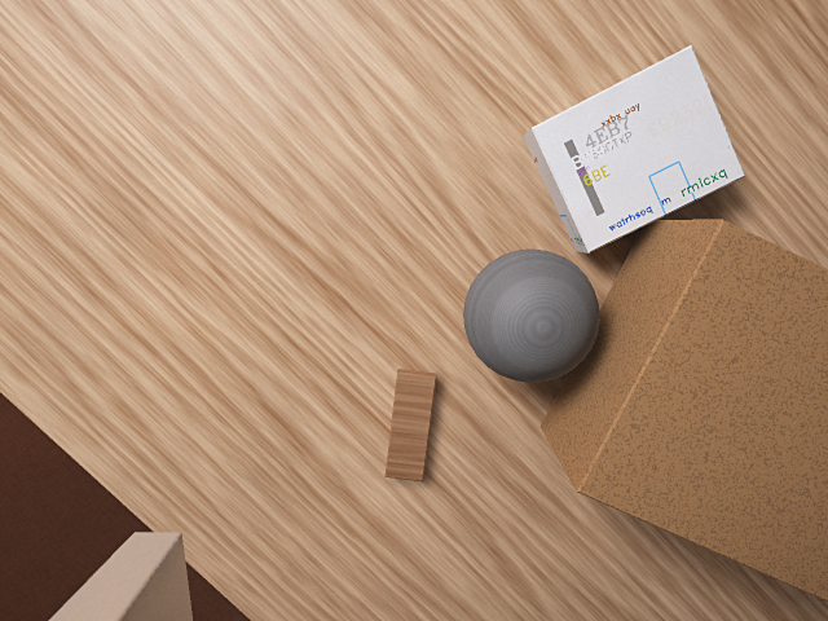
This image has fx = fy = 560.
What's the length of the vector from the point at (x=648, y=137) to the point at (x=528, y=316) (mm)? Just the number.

93

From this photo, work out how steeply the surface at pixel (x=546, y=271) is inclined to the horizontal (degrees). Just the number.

49

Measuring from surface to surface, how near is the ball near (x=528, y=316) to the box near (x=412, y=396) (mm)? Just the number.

27

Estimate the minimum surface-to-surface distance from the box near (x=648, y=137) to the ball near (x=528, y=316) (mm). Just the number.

9

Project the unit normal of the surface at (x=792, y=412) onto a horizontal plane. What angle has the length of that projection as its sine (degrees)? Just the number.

0

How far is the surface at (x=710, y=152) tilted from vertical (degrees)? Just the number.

90

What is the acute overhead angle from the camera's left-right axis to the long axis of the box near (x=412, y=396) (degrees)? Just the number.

83

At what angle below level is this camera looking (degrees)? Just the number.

81

